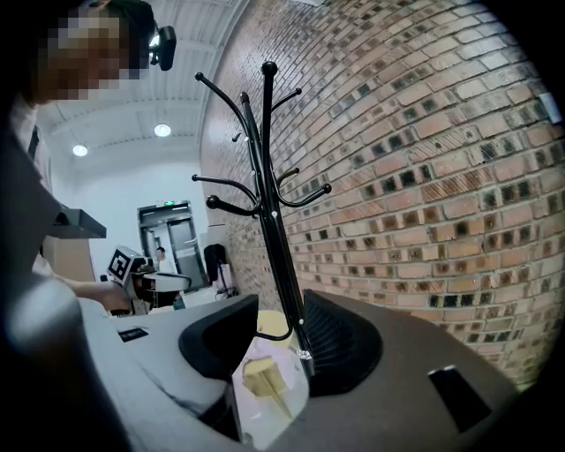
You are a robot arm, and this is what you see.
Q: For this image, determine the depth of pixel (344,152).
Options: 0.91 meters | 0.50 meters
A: 0.50 meters
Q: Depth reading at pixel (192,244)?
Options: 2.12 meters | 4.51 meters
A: 4.51 meters
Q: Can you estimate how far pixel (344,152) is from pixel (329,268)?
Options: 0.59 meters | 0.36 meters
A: 0.59 meters
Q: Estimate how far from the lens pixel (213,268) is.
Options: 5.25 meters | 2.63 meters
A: 2.63 meters
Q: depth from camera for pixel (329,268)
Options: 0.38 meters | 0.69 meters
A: 0.69 meters
